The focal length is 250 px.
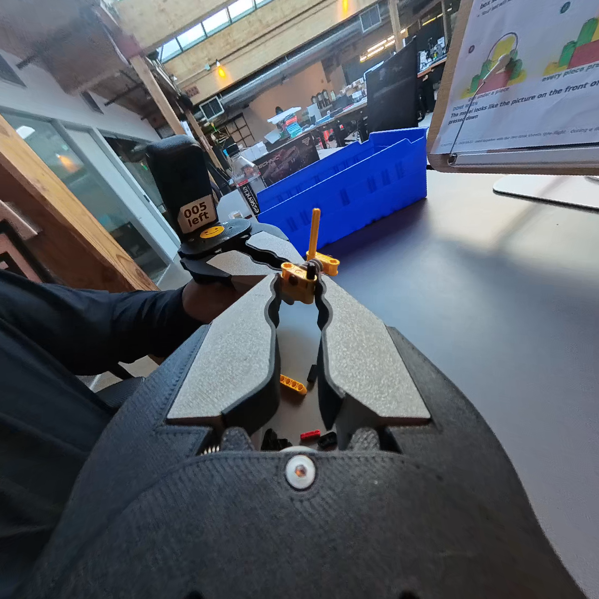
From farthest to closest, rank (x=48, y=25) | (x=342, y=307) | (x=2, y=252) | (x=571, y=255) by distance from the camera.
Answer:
(x=48, y=25) → (x=2, y=252) → (x=571, y=255) → (x=342, y=307)

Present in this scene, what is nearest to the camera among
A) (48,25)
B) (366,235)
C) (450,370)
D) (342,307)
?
(342,307)

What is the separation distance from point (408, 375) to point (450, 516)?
0.035 m

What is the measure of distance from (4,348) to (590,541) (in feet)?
1.522

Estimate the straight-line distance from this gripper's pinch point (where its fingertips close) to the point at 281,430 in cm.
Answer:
13.4

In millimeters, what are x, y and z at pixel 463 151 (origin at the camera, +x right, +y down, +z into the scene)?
(193, -175, 296)

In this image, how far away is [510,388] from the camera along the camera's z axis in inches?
6.34

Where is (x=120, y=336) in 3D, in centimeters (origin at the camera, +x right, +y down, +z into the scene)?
(-26.2, 5.4, 36.8)

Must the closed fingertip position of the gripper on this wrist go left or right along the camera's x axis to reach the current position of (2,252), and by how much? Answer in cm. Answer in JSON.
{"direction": "left", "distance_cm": 78.0}

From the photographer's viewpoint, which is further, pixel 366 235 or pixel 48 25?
pixel 48 25

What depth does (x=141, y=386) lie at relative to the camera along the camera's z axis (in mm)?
71

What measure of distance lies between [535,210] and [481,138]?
102 mm

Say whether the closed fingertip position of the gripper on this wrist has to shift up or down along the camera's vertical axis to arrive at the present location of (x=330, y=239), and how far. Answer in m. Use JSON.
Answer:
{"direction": "up", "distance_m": 0.090}

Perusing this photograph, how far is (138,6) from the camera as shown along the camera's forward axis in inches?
146.88

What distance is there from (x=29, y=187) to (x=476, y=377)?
3.926 feet

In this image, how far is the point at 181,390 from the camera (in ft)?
0.230

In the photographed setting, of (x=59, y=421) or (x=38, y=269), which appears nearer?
(x=59, y=421)

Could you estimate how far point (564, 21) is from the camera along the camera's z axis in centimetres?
20.9

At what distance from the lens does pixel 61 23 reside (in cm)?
331.1

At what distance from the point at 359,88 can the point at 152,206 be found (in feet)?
15.231

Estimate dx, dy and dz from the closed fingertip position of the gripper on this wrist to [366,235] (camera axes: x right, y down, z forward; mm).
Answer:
(111, -92, 262)

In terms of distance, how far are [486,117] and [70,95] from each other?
6026 millimetres

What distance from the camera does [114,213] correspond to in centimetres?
407.8

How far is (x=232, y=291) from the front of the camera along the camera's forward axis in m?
0.262

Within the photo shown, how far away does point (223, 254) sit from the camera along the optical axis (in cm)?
22.3

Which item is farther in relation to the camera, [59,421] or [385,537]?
[59,421]

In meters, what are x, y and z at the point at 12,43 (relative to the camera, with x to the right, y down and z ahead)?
(-3.581, -3.191, 3.137)
